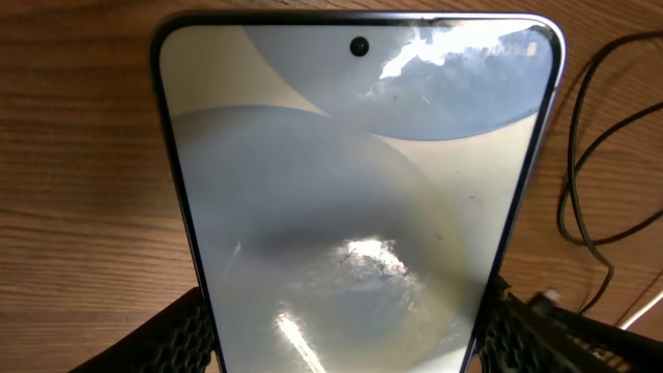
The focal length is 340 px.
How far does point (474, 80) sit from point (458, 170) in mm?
18

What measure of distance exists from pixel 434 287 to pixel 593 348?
19.0 centimetres

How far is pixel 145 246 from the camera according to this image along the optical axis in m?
0.209

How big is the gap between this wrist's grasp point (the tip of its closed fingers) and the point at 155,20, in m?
0.158

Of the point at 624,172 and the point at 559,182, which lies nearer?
the point at 559,182

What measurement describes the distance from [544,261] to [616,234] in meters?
0.096

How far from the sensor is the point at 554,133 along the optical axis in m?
0.273

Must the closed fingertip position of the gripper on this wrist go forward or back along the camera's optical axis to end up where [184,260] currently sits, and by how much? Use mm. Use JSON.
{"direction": "forward", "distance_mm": 126}

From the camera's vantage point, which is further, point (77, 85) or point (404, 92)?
point (77, 85)

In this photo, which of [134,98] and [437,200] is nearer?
[437,200]

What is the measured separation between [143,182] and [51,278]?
83 millimetres

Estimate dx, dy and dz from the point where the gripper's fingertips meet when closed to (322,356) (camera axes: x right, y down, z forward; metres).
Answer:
(-0.002, 0.015, 0.002)

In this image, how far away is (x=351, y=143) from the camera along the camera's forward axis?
2.68 inches

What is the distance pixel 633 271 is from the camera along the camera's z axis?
0.408 metres

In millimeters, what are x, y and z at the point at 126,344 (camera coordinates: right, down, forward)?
(-36, 28, 59)

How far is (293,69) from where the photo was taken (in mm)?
62

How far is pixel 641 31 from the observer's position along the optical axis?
0.256m

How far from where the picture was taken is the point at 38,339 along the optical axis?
21.3 cm

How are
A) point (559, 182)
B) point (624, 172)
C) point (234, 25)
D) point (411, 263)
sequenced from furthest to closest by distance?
point (624, 172), point (559, 182), point (411, 263), point (234, 25)

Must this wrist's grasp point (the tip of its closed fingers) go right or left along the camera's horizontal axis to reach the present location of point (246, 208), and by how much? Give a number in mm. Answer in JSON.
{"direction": "left", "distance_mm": 18}

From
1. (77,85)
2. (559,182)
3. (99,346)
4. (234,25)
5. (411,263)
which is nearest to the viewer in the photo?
(234,25)

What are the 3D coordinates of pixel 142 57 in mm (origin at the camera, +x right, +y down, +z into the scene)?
(-95, -65, 167)

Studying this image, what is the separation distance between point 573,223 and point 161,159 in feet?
1.204

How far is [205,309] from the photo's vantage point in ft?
0.279

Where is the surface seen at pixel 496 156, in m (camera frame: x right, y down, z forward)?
(0.034, -0.006, 0.069)

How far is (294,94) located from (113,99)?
153mm

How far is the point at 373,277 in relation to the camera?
84 mm
